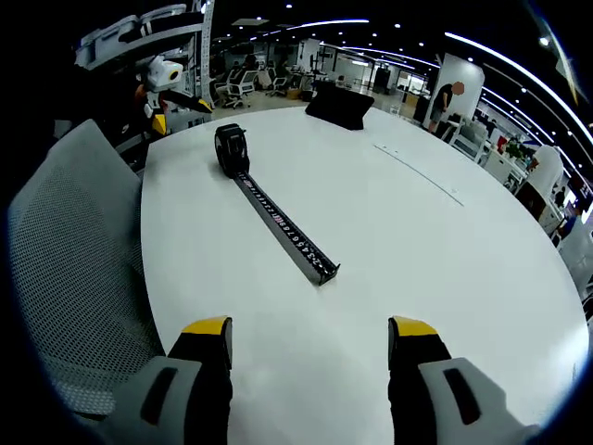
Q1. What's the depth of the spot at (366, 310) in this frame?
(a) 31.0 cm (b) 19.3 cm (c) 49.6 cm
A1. b

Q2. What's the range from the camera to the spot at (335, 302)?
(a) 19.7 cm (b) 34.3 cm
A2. a

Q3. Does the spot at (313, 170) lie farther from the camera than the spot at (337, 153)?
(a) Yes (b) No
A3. b

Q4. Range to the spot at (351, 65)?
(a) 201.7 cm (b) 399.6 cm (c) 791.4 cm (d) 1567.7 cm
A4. b

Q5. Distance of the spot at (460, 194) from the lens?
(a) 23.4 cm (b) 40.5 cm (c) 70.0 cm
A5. b

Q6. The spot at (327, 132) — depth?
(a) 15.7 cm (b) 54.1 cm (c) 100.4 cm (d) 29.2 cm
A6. b

